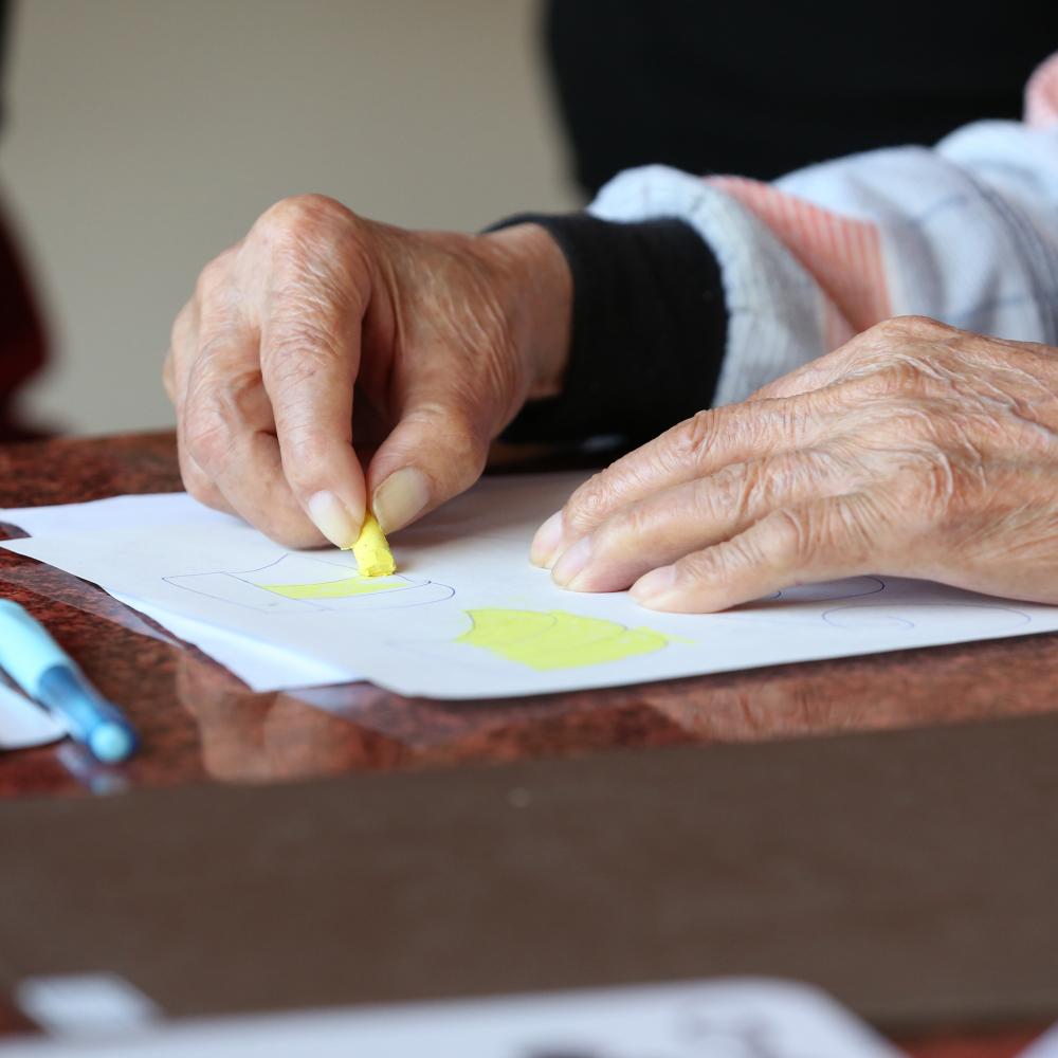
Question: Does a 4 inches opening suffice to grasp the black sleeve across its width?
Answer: yes

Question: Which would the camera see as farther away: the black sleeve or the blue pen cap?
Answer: the black sleeve

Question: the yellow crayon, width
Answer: around 0.4 inches

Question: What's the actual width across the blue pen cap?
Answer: around 0.4 inches

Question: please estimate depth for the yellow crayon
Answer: around 21.1 inches

